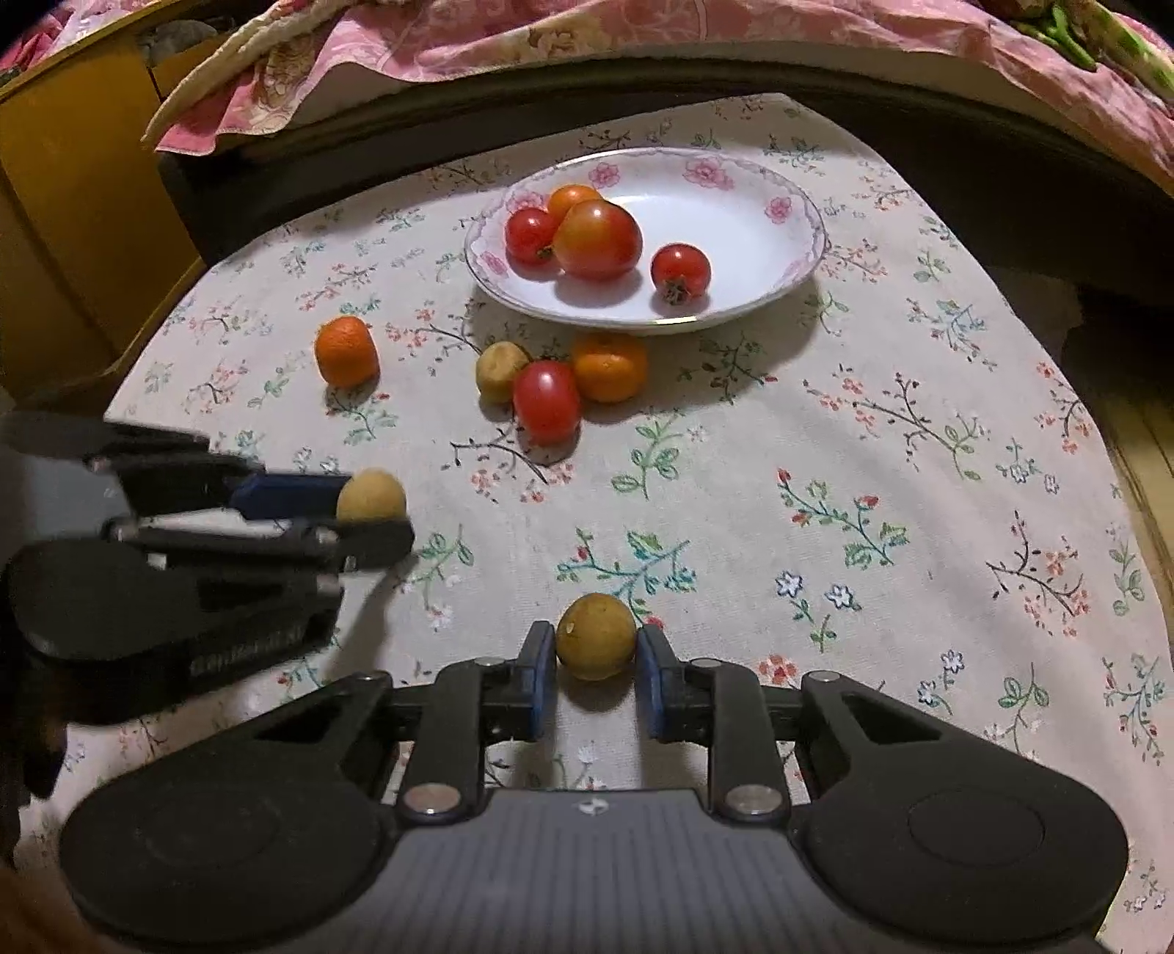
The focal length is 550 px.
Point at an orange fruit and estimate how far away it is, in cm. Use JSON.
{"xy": [344, 349], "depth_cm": 23.5}
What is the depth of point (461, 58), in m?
0.287
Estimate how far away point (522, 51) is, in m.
0.283
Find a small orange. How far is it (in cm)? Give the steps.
Location: (609, 362)
Endpoints: (572, 367), (647, 367)
Apparent size = 647 - 572 = 75 px
Physical size ≈ 3.0 cm
Depth = focal length × physical size / apparent size = 550 × 3.0 / 75 = 22.0 cm
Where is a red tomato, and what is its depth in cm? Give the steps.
Location: (544, 389)
Endpoints: (515, 410), (578, 394)
Apparent size = √((578 - 515)² + (410 - 394)²) = 65 px
Physical size ≈ 2.6 cm
Depth = focal length × physical size / apparent size = 550 × 2.6 / 65 = 22.0 cm
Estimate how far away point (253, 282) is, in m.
0.343
